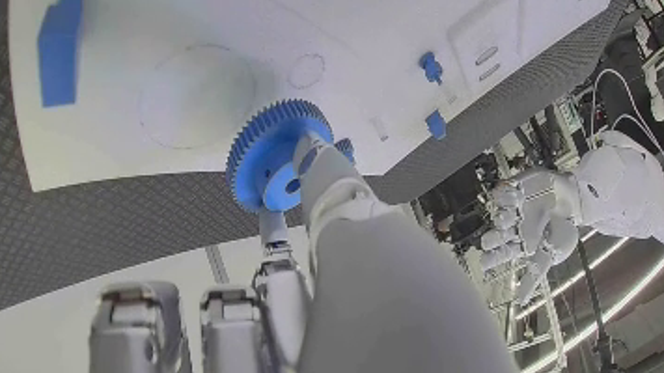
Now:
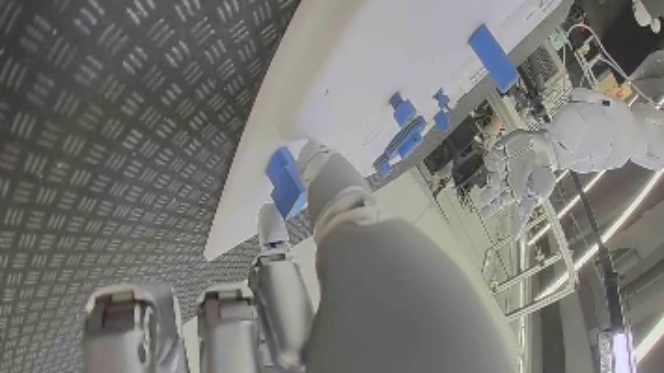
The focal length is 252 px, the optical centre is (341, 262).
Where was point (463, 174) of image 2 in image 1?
[462, 232]
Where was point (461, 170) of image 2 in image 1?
[460, 227]
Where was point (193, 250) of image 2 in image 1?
[17, 165]
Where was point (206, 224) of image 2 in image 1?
[18, 123]
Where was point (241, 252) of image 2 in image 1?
[115, 209]
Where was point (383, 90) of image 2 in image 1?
out of view
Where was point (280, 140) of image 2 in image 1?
out of view
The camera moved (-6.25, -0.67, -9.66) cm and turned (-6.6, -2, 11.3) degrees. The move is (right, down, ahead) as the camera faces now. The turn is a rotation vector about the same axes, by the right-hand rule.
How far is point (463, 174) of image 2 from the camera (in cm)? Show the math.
In image 1: (462, 232)
Lens distortion: too large to triangulate
Estimated depth ≈ 194.4 cm
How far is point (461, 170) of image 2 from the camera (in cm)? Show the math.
In image 1: (460, 227)
Lens distortion: too large to triangulate
Estimated depth ≈ 194.2 cm
